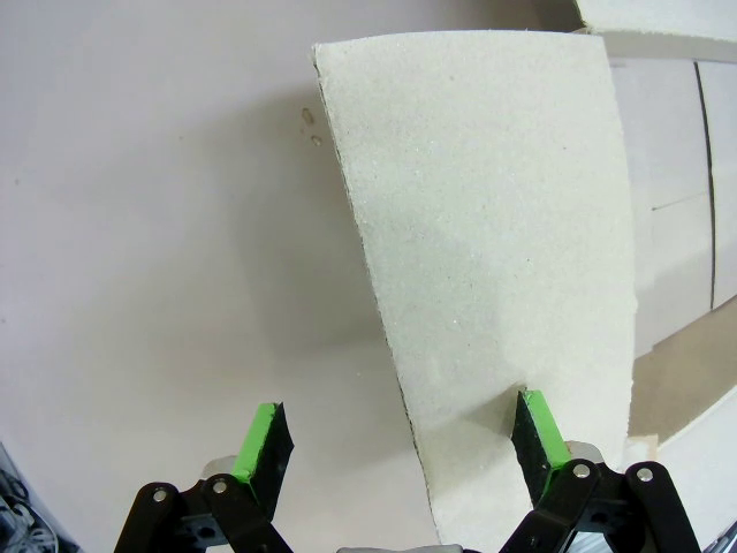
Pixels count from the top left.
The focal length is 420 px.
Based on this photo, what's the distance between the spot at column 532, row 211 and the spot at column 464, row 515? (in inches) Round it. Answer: 5 in
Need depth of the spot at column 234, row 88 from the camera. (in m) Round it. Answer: 0.21 m
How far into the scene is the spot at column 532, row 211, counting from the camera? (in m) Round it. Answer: 0.12 m
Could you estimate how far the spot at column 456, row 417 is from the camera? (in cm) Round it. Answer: 14 cm
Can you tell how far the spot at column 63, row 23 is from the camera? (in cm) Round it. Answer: 17 cm
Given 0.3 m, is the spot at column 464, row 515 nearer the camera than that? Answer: yes
